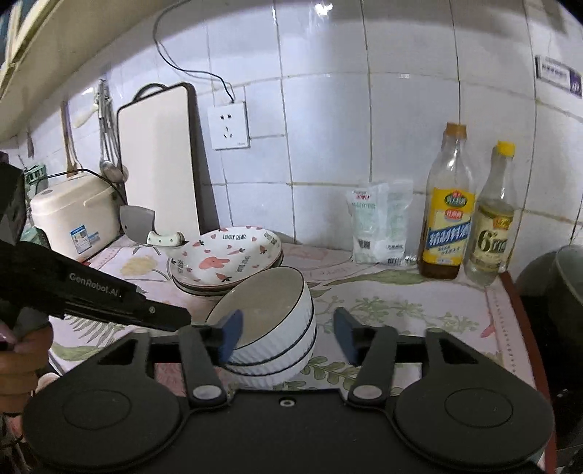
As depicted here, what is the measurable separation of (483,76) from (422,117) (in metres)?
0.14

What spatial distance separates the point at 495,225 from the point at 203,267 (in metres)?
0.51

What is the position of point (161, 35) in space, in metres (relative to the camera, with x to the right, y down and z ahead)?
(-0.286, -0.496, 0.422)

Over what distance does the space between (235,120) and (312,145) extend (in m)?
0.16

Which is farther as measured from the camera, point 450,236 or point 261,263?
point 261,263

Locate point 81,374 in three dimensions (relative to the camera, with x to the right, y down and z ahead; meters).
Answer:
(-0.056, 0.033, 0.053)

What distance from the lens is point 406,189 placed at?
420 millimetres

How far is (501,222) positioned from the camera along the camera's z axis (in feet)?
1.10

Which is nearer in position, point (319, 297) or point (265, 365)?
point (265, 365)

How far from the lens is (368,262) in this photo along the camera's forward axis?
19.06 inches

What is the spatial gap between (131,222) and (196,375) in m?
0.73

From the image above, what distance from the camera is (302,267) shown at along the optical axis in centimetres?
49.6

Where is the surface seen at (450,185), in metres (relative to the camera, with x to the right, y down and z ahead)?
(0.253, -0.104, 0.356)

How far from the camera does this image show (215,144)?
524 mm

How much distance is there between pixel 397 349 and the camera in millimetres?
82

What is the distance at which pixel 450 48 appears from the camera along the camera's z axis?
280 millimetres

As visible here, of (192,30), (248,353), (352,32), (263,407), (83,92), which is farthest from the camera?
(83,92)

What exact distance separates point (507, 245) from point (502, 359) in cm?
25.0

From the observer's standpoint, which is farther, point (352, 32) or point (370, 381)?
point (352, 32)

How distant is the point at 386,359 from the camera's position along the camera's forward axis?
7.1 centimetres

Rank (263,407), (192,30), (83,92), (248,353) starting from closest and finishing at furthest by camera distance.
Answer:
(263,407), (248,353), (192,30), (83,92)

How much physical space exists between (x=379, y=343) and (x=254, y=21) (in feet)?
1.78

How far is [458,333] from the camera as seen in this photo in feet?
1.05
